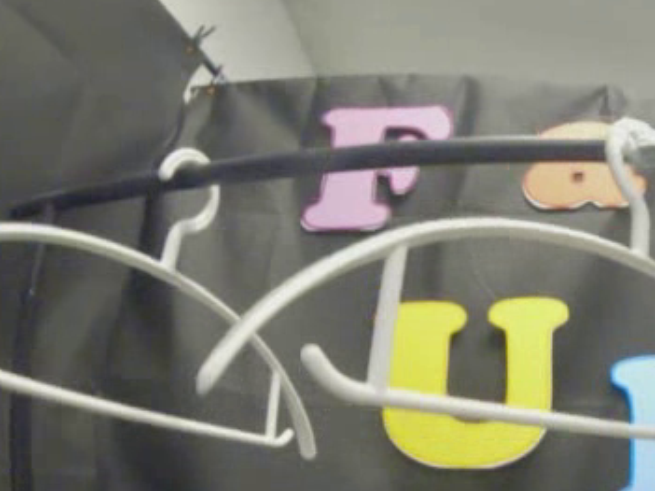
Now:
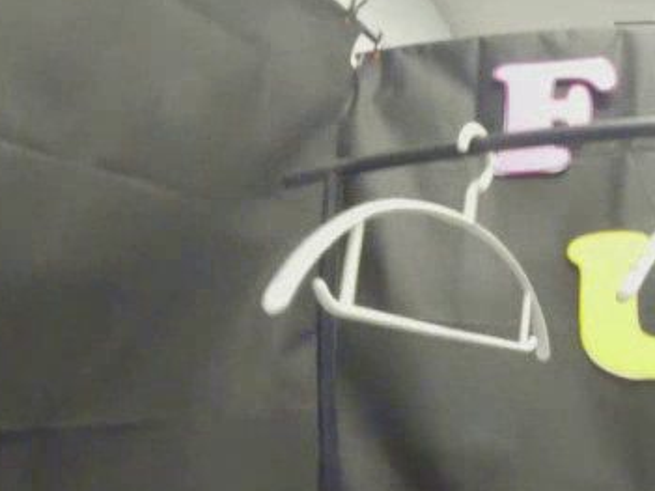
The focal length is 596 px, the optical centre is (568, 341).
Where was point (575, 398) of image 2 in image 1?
[378, 485]
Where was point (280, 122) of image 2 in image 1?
[88, 152]
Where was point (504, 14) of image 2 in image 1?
[361, 59]
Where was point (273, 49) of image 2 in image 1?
[104, 72]
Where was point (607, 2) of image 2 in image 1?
[476, 60]
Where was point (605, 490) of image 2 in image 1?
out of view
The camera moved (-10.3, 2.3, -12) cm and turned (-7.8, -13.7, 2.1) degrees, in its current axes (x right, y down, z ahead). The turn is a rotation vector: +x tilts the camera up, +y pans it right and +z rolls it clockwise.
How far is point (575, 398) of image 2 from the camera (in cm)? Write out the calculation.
Match in image 1: (378, 485)
Lens distortion: too large to triangulate
Depth by eye ≈ 109.0 cm
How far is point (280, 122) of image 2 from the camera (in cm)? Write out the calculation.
Match in image 1: (88, 152)
Lens distortion: too large to triangulate
Depth by eye ≈ 104.0 cm
